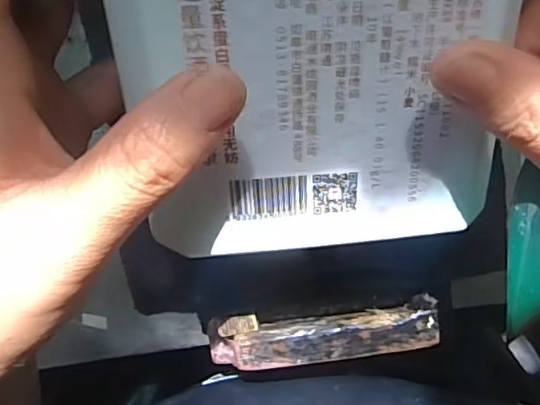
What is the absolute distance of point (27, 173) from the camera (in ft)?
0.438

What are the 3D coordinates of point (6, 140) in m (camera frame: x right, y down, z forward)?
(-0.059, -0.014, 0.129)

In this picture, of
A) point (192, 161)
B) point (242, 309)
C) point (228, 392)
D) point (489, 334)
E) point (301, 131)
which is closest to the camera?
point (192, 161)

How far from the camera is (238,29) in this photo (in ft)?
0.454

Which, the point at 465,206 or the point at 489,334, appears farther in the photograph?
the point at 489,334

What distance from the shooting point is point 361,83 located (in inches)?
5.81

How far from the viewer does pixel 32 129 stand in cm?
13.3

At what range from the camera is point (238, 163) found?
0.157 m

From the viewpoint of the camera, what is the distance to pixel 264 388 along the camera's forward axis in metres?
0.256

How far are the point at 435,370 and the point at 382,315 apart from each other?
11.7 cm

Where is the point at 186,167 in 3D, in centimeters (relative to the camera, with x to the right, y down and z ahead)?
(-1.9, -0.8, 13.0)

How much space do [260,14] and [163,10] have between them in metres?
0.023

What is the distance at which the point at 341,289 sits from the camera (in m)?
0.245

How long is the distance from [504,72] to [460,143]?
35 mm

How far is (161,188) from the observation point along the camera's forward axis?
130 mm

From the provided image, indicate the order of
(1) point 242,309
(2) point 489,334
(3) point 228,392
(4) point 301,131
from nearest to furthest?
1. (4) point 301,131
2. (1) point 242,309
3. (3) point 228,392
4. (2) point 489,334

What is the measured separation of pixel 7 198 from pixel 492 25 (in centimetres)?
12.8

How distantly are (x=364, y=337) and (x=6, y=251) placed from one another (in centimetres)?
15.2

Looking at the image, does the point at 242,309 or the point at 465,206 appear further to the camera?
the point at 242,309

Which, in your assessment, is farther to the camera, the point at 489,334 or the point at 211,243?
the point at 489,334

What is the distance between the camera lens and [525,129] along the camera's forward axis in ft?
0.429

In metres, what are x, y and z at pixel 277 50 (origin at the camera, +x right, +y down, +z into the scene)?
(0.002, -0.039, 0.142)
